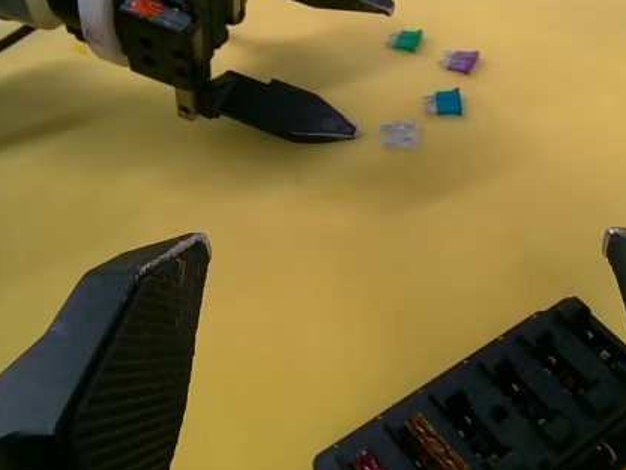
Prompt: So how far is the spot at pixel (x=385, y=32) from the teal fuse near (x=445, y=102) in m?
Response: 0.084

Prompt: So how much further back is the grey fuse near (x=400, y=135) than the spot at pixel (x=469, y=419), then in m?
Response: 0.122

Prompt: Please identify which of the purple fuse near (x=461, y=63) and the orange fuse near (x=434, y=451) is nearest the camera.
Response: orange fuse

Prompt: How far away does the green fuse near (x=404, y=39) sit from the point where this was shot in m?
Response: 0.336

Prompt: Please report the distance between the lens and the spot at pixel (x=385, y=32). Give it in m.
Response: 0.349

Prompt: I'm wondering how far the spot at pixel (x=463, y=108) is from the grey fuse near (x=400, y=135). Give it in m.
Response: 0.039

